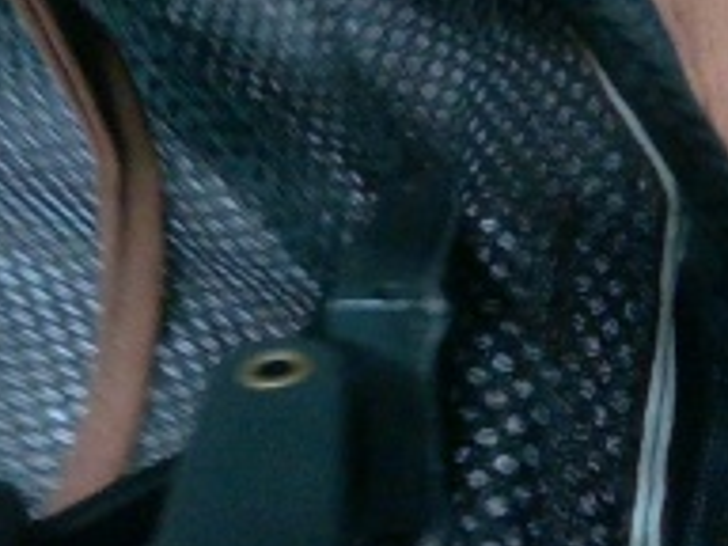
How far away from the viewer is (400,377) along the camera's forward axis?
7.7cm

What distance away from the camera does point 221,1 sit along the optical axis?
11.7 centimetres

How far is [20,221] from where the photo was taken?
154 millimetres

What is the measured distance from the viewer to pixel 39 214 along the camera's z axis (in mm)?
152

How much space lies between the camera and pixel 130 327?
13.8 cm

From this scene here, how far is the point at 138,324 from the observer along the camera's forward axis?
0.14 metres

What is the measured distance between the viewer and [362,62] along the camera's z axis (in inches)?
4.46
